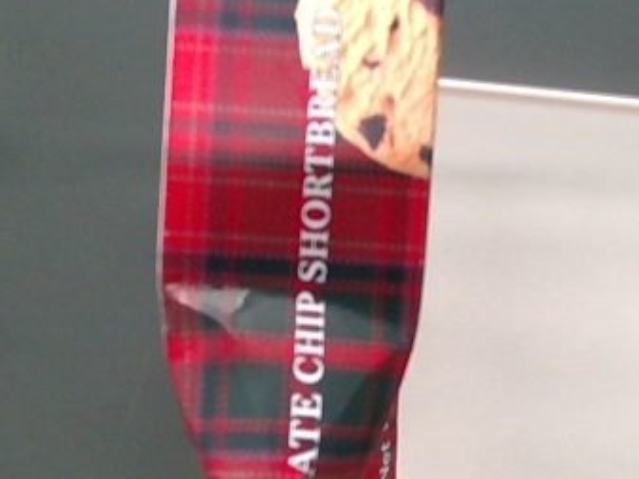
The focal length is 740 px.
measured depth of point x=495, y=21 (m) = 0.375
measured depth of point x=10, y=468 (m) = 0.480
measured depth of point x=501, y=317 (m) = 0.414
measured depth of point x=304, y=197 (m) = 0.097
measured depth of point x=44, y=177 (m) = 0.426
measured depth of point x=344, y=36 (m) = 0.099
